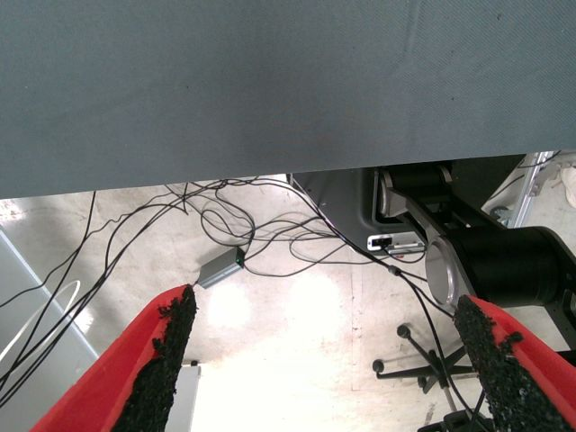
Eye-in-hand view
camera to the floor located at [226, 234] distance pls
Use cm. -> 141 centimetres.
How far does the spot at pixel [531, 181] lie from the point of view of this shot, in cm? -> 119 centimetres.
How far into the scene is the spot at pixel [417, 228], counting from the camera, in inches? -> 30 inches.
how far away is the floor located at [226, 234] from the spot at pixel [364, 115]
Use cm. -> 124 centimetres.
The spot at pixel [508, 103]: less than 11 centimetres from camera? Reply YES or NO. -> NO.
